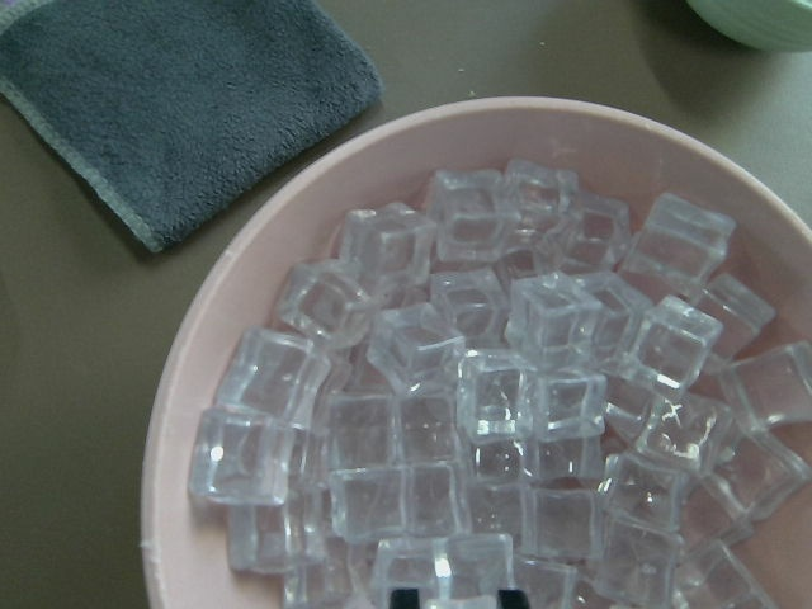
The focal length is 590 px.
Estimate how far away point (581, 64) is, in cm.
28.3
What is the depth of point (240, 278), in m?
0.149
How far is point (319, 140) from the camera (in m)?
0.251
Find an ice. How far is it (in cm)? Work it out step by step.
Position in the image: (241, 456)
Edges: (235, 503), (247, 413)
Apparent span = sqrt((247 - 235)^2 + (503 - 413)^2) = 91 px
Actual span: about 2.4 cm
Depth = focal length * actual span / apparent span = 590 * 2.4 / 91 = 15.6 cm
